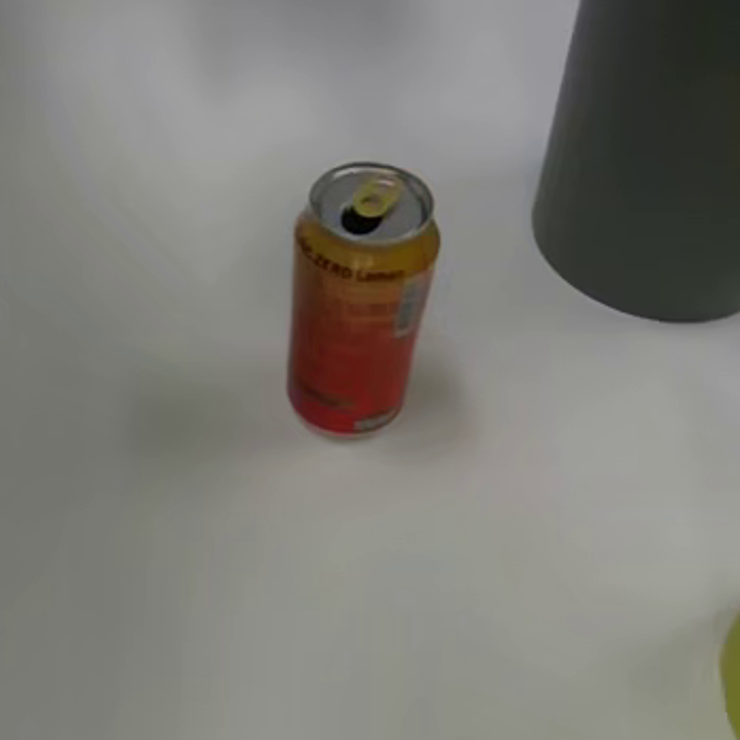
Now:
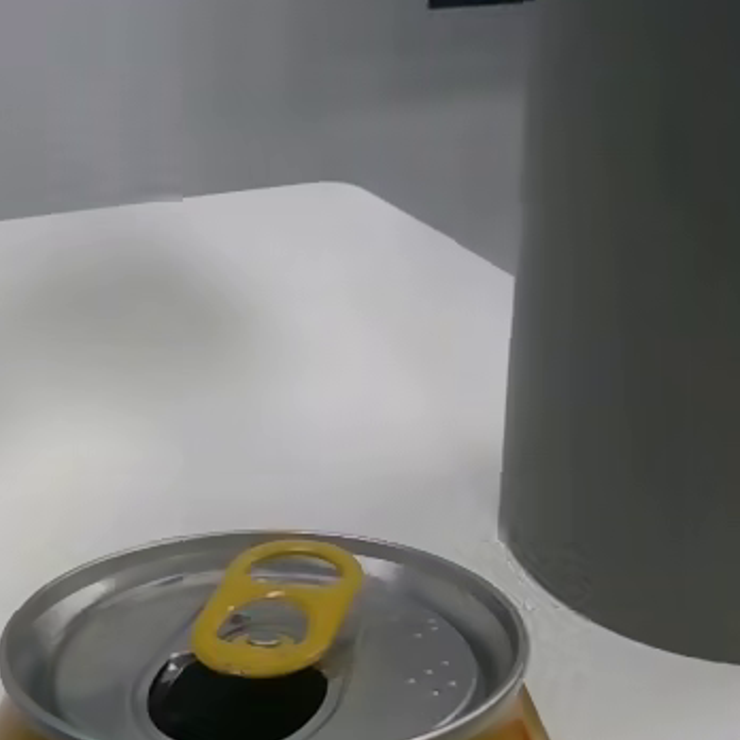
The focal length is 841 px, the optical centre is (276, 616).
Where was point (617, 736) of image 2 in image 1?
[545, 335]
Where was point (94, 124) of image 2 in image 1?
out of view
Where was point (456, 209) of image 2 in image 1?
out of view
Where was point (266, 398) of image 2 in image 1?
[414, 88]
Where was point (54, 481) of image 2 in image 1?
[262, 128]
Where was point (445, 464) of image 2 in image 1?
[519, 162]
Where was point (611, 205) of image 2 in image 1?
[612, 15]
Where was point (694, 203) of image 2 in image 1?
[645, 28]
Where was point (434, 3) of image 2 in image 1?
out of view
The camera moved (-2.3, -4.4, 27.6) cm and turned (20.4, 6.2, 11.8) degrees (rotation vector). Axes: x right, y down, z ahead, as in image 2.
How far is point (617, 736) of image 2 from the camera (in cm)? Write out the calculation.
Match in image 1: (545, 335)
Lens distortion: small
Without the rotation = (545, 335) rotated by (-20.4, -6.2, -11.8) degrees = (407, 610)
Disparity in x = 407 - 617 = -210 px
Pixels from centre = 407 - 276 = 131 px
Depth = (focal length × move right - pixels from centre × move ahead) / disparity = (841 × (-2.3) - 131 × 27.6) / (-210) = (-1934.3 - 3615.6) / (-210) = -5549.9 / (-210) = 26.4 cm
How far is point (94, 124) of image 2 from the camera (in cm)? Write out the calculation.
Match in image 1: out of view, so can't triangulate
Depth by eye ≈ 129.9 cm
